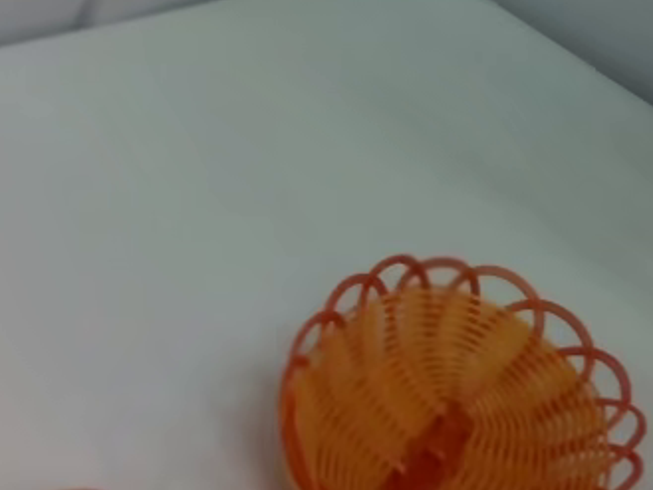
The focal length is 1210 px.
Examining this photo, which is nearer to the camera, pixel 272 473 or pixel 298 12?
pixel 272 473

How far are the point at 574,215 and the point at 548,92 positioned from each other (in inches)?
6.67

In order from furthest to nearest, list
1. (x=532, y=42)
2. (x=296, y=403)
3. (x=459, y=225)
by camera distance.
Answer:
(x=532, y=42), (x=459, y=225), (x=296, y=403)

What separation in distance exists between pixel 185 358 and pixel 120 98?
0.188 m

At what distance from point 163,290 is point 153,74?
0.183m

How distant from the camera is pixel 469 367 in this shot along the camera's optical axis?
505 mm

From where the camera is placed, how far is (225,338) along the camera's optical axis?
0.505 m

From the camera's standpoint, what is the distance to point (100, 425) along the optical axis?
1.441ft

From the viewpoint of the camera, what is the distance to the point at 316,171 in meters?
0.643

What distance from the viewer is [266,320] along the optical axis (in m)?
0.526

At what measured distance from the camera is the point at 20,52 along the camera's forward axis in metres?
0.616

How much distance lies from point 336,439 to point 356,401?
0.019 metres

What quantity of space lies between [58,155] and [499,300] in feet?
0.743

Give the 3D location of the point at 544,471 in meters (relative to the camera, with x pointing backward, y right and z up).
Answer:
(-0.483, 0.086, -0.089)

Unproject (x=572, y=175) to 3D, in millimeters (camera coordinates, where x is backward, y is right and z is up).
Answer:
(-769, 157, 44)

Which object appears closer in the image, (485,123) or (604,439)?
(604,439)

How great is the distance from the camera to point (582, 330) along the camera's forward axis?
506 mm

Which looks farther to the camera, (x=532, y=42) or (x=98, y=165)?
(x=532, y=42)

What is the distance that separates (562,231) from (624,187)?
105 millimetres

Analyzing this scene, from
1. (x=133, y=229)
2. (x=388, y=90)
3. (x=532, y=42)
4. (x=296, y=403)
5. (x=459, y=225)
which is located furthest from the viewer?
(x=532, y=42)

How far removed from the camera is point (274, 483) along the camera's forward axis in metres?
0.453

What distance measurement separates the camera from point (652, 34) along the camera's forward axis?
91.5cm

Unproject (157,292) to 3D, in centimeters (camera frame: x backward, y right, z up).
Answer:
(-51.0, -7.1, -2.0)
